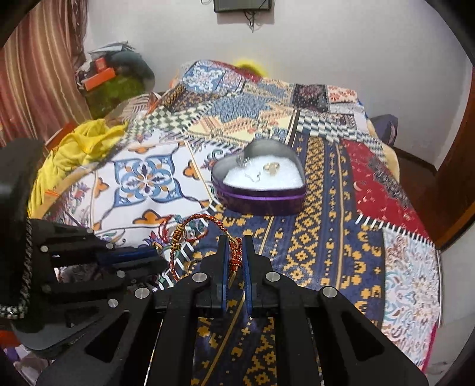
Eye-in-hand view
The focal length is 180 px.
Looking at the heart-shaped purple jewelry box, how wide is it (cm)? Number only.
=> 9.6
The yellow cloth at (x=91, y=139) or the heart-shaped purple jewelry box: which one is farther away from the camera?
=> yellow cloth
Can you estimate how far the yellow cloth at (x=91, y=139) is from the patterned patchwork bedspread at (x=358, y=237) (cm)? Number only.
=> 75.5
